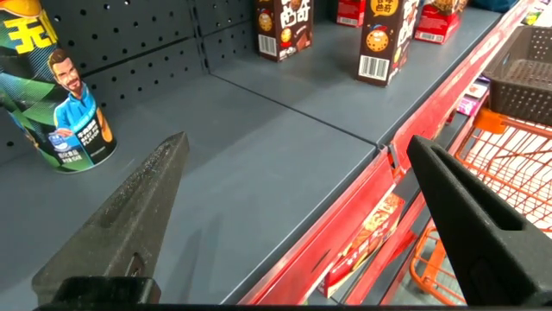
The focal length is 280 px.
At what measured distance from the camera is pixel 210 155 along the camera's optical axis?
29.7cm

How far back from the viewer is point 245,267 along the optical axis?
20.1cm

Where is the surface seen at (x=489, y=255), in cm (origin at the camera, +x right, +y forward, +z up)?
(5.7, 7.6, -2.6)

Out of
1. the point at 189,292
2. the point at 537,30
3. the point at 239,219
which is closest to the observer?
the point at 189,292

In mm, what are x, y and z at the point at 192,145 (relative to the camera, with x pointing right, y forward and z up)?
(-93, 310, 16)

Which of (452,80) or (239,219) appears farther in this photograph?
(452,80)

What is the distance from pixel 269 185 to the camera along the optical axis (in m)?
0.26

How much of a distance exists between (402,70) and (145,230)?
43.6 cm

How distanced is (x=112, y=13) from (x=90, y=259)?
0.34 metres

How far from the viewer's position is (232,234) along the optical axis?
22.2cm

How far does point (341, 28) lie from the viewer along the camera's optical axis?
577 millimetres

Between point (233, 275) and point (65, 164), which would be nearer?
point (233, 275)

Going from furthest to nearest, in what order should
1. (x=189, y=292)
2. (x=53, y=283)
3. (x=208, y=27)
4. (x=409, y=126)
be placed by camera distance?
(x=208, y=27) > (x=409, y=126) > (x=189, y=292) > (x=53, y=283)

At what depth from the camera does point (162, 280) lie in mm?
197

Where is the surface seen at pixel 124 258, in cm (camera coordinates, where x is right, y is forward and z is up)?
(-3.9, 7.2, -2.5)

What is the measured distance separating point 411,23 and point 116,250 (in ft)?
1.40

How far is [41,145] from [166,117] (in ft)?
0.43

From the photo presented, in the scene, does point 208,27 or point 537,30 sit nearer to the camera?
point 208,27

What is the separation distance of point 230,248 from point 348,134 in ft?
0.58

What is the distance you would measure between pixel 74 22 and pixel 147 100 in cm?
11.8

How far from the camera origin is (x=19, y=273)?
0.21 meters

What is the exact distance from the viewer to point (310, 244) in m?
0.22

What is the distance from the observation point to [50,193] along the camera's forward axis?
266mm
